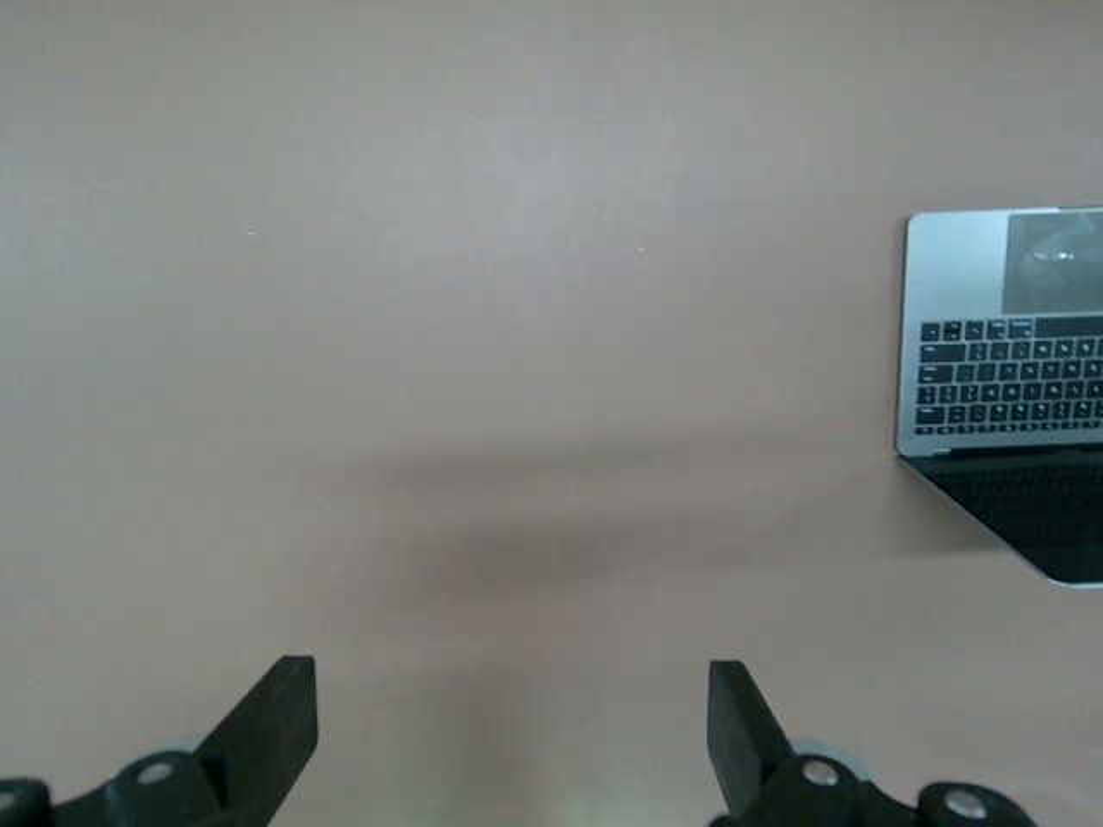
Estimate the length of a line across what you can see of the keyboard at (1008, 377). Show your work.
Physical size ≈ 10.0 cm
Opposite edges: (1007, 319), (1010, 431)
Size in the image = √((1010 - 1007)² + (431 - 319)²) = 112 px
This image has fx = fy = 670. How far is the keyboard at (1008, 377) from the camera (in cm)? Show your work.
Distance from the camera = focal length × physical size / size in the image = 670 × 10.0 / 112 = 59.8 cm
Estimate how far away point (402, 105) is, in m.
0.543
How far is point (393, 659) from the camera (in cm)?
63.2
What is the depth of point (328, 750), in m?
0.649
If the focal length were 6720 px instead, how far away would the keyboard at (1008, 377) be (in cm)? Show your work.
Distance from the camera = focal length × physical size / size in the image = 6720 × 10.0 / 112 = 600.0 cm
